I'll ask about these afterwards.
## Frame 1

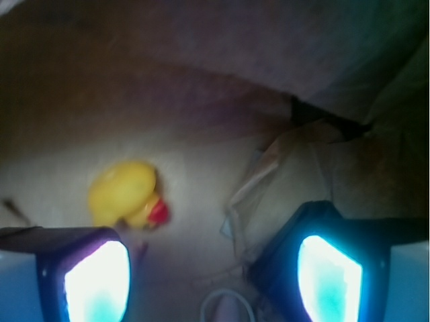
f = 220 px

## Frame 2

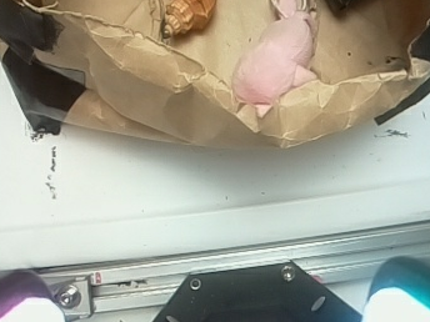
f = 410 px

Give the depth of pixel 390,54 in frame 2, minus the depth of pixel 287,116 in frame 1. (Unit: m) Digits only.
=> 0.164
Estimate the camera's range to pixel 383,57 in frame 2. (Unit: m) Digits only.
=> 0.284
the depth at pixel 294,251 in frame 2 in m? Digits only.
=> 0.286
